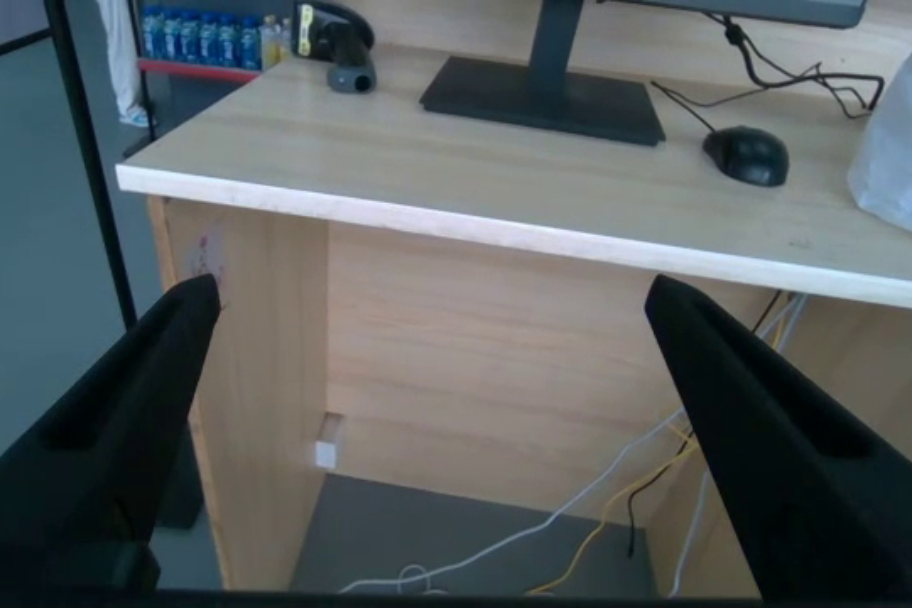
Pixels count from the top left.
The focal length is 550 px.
Operator: Please state where the bottle is relative to the camera as three numbers (x, y, z) in centimeters, using axes x right, y up, z backward.
Robot: (-45.9, 85.4, -167.6)
Operator: Where would the mouse be in the camera's coordinate system (x right, y up, z backward)? Give x, y, z in centimeters.
Robot: (29.4, 13.8, -46.3)
